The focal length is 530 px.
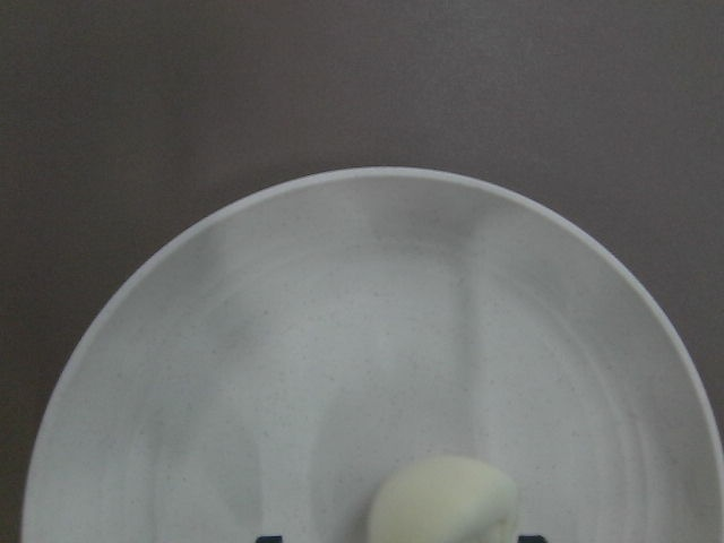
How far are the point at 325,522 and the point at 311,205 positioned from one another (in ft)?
0.324

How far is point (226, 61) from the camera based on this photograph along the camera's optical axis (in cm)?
18.6

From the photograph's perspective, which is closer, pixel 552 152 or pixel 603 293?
pixel 603 293

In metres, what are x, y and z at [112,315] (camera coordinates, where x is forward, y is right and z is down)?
(0.143, -0.068, 0.011)

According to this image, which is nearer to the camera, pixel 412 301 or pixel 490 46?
pixel 412 301

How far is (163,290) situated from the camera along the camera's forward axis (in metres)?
0.150

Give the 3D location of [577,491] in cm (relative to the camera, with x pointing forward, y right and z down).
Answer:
(17.1, 7.0, 7.1)

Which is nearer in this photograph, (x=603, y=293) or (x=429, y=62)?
(x=603, y=293)

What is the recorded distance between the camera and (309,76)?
187 millimetres

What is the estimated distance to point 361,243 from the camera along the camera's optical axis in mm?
169

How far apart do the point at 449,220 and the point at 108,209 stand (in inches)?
4.44

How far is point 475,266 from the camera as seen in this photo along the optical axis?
173mm

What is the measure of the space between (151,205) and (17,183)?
0.044m

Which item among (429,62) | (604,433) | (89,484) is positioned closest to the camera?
(89,484)

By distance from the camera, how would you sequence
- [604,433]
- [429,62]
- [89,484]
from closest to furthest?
1. [89,484]
2. [604,433]
3. [429,62]

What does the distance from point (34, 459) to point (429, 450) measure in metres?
0.112

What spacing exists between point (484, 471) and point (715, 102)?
0.164 meters

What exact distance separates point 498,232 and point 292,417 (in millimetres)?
88

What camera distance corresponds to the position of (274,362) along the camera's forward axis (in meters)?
0.168

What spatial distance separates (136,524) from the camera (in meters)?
0.154

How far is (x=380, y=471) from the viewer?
6.61 inches

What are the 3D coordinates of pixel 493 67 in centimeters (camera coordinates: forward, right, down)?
(19.4, 4.8, -7.6)

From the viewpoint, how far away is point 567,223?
161 mm
